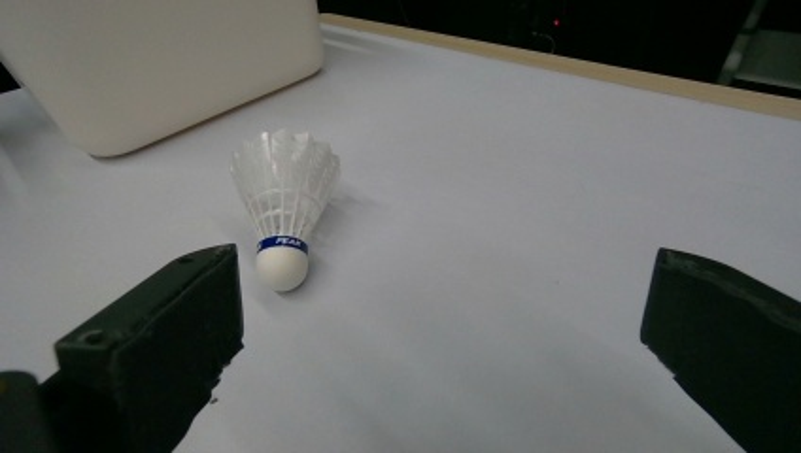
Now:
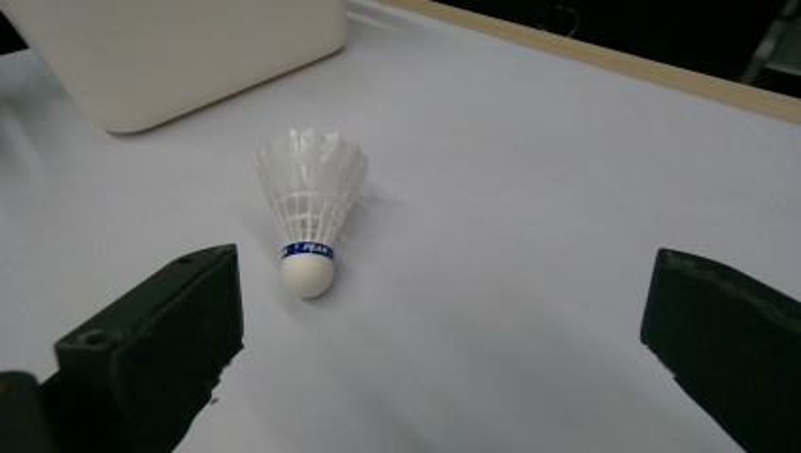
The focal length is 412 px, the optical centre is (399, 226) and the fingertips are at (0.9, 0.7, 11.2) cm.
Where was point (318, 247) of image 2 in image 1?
[291, 241]
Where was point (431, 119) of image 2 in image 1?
[406, 128]
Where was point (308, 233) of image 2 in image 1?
[281, 227]
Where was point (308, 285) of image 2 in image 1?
[282, 279]
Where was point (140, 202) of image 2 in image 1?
[122, 217]
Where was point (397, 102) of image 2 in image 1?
[373, 114]
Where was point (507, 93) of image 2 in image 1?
[482, 102]
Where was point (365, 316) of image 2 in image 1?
[339, 306]
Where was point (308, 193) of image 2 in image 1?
[280, 190]
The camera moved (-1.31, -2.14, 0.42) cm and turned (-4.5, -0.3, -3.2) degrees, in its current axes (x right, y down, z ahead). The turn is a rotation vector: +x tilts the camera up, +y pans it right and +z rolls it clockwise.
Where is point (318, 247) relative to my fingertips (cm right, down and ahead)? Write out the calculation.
Match in image 1: (291, 241)
Lens distortion: small
Corrected for the turn = (291, 241) rotated by (4.5, 0.3, 3.2) degrees = (293, 203)
Disparity in y = 203 - 247 = -44 px
Pixels from centre = 203 - 226 = -23 px
Depth = (focal length * move down - pixels from centre * move ahead) / disparity = (412 * (-2.14) - (-23) * 0.42) / (-44) = (-881.68 - (-9.66)) / (-44) = -872.02 / (-44) = 19.8 cm
Right of the camera = (x - centre x) * depth / focal length = (318 - 399) * 19.8 / 412 = -3.9 cm
Down from the camera = (y - centre y) * depth / focal length = (247 - 226) * 19.8 / 412 = 1.0 cm
From the fingertips = (right, down, depth) - fingertips = (-3.9, 1.0, 19.8) - (0.9, 0.7, 11.2) = (-4.8, 0.3, 8.6) cm
Between the fingers? no
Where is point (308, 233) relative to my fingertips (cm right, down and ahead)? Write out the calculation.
Match in image 1: (281, 227)
Lens distortion: small
Corrected for the turn = (281, 227) rotated by (4.5, 0.3, 3.2) degrees = (284, 188)
Disparity in y = 188 - 233 = -45 px
Pixels from centre = 188 - 226 = -38 px
Depth = (focal length * move down - pixels from centre * move ahead) / disparity = (412 * (-2.14) - (-38) * 0.42) / (-45) = (-881.68 - (-15.96)) / (-45) = -865.72 / (-45) = 19.2 cm
Right of the camera = (x - centre x) * depth / focal length = (308 - 399) * 19.2 / 412 = -4.2 cm
Down from the camera = (y - centre y) * depth / focal length = (233 - 226) * 19.2 / 412 = 0.3 cm
From the fingertips = (right, down, depth) - fingertips = (-4.2, 0.3, 19.2) - (0.9, 0.7, 11.2) = (-5.1, -0.4, 8.0) cm
Between the fingers? no
